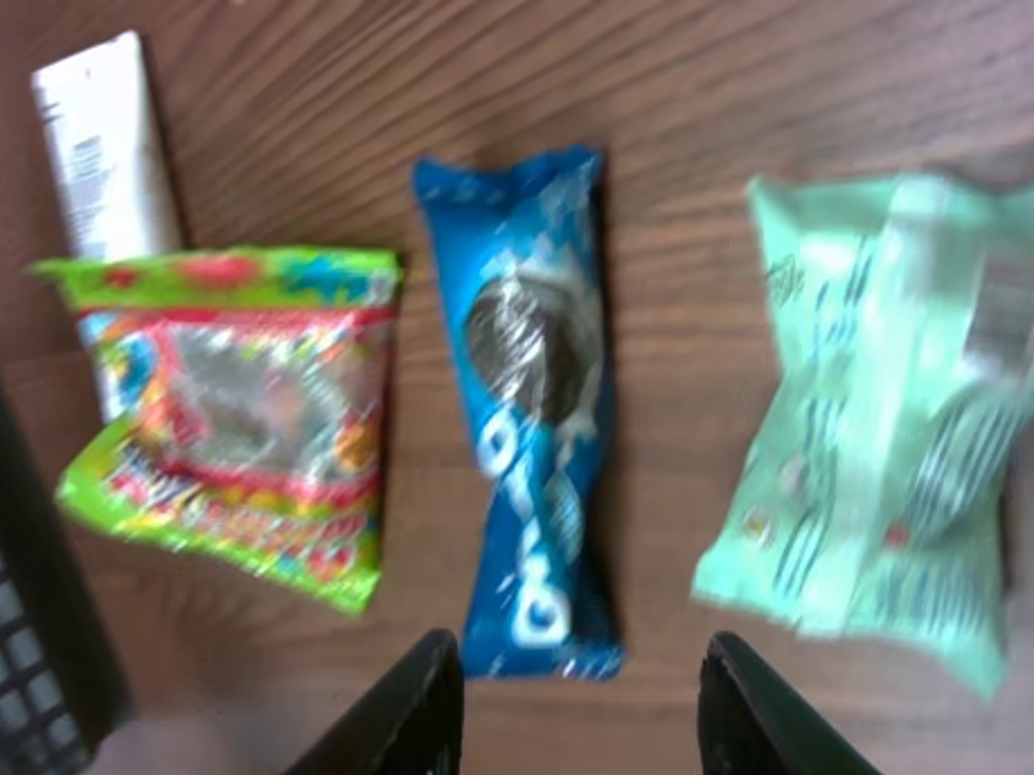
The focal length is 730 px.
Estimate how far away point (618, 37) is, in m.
0.211
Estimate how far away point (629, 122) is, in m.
0.217
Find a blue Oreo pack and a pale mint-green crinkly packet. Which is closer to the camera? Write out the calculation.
Blue Oreo pack: at (510, 217), depth ~ 21.2 cm
Pale mint-green crinkly packet: at (947, 284), depth ~ 15.3 cm
Compare the depths: 15.3 < 21.2
Closer to the camera: pale mint-green crinkly packet
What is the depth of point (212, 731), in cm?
52.3
